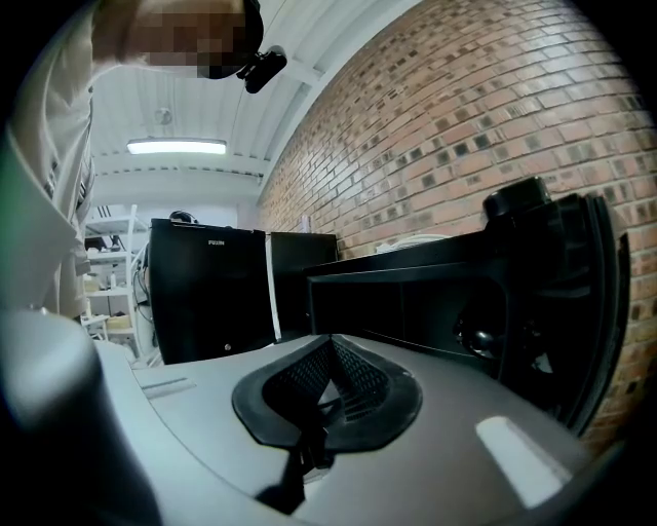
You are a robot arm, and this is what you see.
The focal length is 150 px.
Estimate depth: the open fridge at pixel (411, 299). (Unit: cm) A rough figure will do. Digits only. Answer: 44
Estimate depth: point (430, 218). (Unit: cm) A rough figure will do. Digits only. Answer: 45
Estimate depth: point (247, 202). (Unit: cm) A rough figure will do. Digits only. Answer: 257
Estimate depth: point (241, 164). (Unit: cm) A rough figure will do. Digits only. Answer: 218
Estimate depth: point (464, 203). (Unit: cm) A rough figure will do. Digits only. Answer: 36
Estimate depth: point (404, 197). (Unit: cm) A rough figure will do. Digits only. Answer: 51
